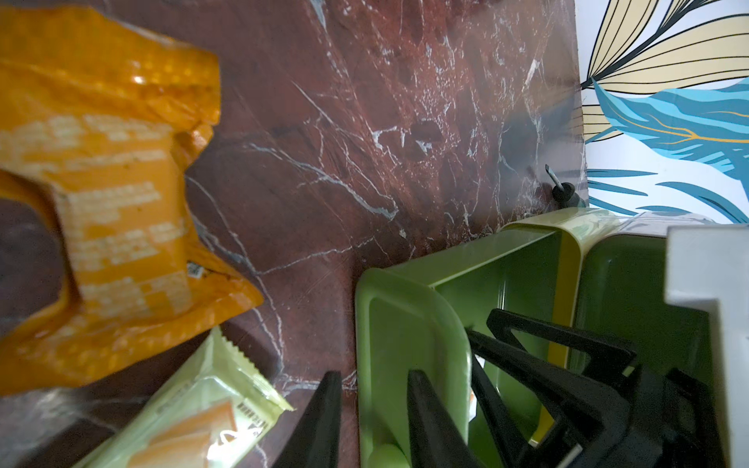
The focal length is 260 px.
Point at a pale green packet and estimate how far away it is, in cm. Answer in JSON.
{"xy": [217, 405], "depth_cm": 9.4}
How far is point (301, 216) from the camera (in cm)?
12.6
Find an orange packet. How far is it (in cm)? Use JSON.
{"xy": [110, 94], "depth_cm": 6.8}
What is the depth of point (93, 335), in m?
0.07
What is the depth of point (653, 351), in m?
0.18
